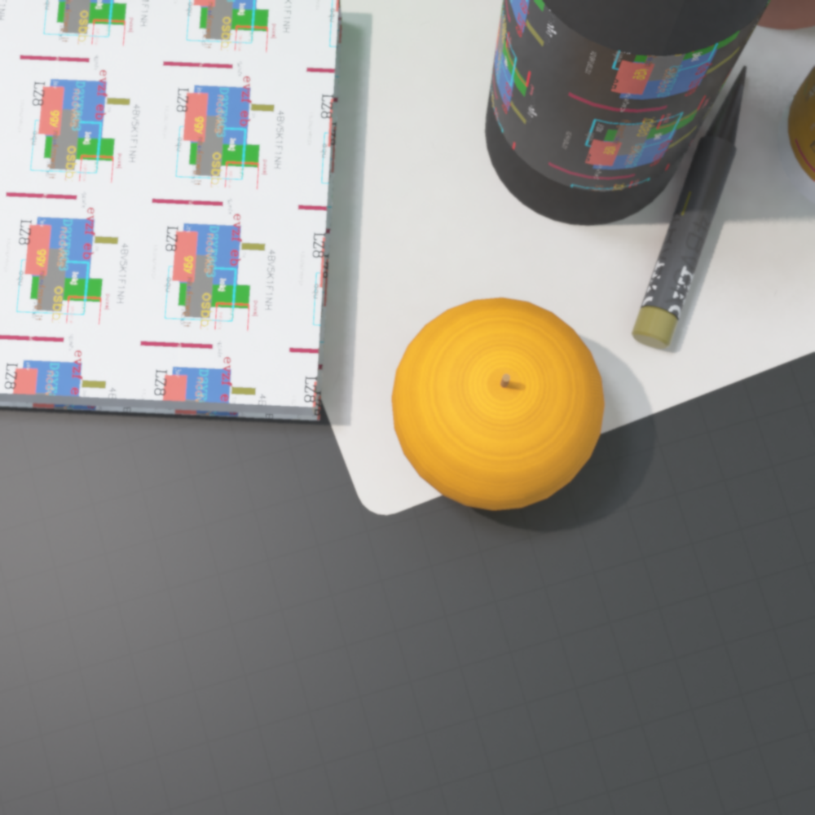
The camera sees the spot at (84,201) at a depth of 50.2 cm.
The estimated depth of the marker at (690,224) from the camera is 51.5 cm.
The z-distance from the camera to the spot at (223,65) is 51.2 cm.
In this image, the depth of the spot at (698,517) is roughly 51.0 cm.
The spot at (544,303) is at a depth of 52.4 cm.
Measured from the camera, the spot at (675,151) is 47.3 cm away.
